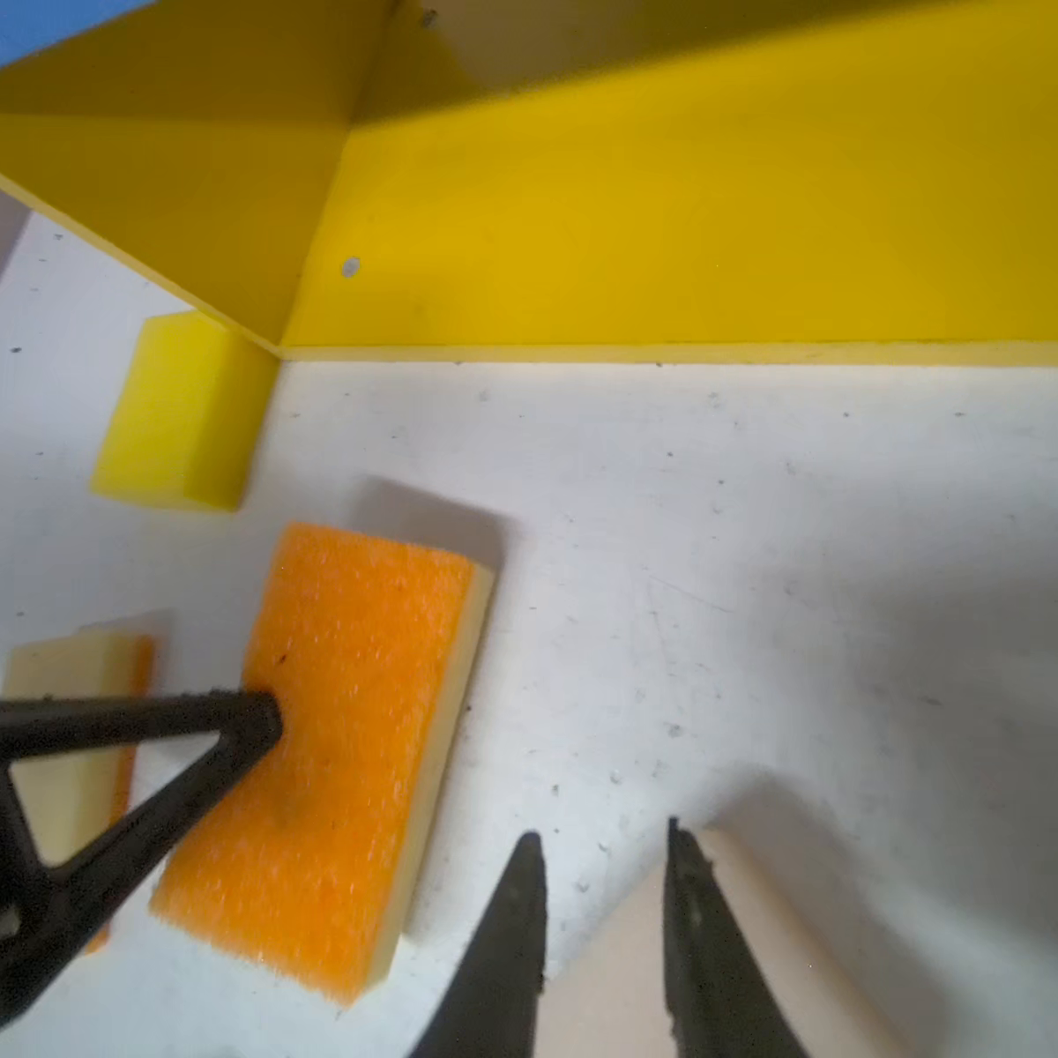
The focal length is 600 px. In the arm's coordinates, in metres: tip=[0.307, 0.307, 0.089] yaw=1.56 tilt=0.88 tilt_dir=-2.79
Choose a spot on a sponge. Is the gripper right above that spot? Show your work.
Sponge: pixel (292, 875)
Spot straight below the gripper: (707, 813)
Gap right in the picture ≈ -0.116 m
Gap up in the picture ≈ -0.016 m
Picture right, in the arm's axes = (cos(yaw), sin(yaw)) = (cos(1.56), sin(1.56)) = (0.011, 1.000)
Picture up, in the arm's axes = (-sin(yaw), cos(yaw)) = (-1.000, 0.011)
Move = gap right · picture right + gap up · picture up = -0.116 · (0.011, 1.000) + (-0.016) · (-1.000, 0.011) = (0.015, -0.116) m
Target = tip + move = (0.307, 0.307) + (0.015, -0.116) = (0.322, 0.191) m
Length of the move = √(0.015² + (-0.116)²) = 0.117 m
Lined up (within 0.02 m)? 0.117 ≥ 0.02, so no
